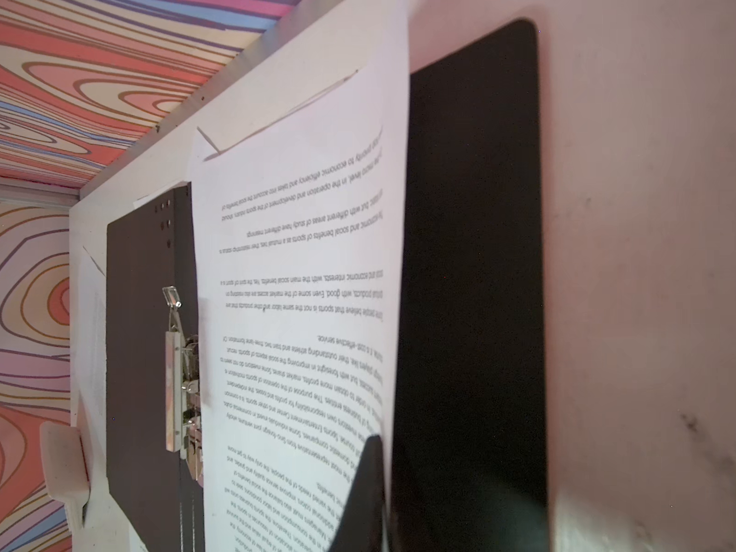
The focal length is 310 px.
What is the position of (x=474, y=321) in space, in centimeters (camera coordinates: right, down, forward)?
(3.5, 1.4, 9.9)

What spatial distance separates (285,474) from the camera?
16.3 cm

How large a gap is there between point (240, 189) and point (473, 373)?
16.3cm

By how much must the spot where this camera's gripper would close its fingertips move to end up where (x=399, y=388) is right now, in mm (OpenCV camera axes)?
(9, -10, 23)

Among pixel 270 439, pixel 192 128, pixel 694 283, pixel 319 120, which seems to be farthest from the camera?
pixel 192 128

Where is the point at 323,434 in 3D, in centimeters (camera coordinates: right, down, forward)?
(-2.0, 6.9, 14.5)

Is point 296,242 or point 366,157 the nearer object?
point 366,157

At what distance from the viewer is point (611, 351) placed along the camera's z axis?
77 mm

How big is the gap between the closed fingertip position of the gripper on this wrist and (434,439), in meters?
0.025

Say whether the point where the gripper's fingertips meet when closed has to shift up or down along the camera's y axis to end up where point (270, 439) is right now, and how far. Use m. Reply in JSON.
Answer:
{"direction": "down", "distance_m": 0.033}

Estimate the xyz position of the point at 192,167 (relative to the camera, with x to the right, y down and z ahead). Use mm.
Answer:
(-131, -76, 236)

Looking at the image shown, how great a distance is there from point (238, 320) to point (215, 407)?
0.063 metres

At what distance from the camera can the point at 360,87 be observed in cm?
13.1

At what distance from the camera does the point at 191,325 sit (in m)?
0.228

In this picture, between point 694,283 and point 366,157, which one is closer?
point 694,283

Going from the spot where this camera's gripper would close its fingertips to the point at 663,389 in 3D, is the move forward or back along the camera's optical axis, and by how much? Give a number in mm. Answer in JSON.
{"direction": "back", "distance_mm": 24}

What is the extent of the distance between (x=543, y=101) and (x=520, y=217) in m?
0.031

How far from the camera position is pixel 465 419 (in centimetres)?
10.1

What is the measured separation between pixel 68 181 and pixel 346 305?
0.700m

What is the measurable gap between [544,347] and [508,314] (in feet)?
0.042

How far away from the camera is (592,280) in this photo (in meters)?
0.079

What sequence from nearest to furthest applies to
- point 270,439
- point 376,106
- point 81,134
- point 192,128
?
1. point 376,106
2. point 270,439
3. point 192,128
4. point 81,134

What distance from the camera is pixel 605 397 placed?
0.077 metres

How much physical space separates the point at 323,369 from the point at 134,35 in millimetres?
259

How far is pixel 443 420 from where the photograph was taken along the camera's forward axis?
0.106 metres

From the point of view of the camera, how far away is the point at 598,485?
0.257 feet
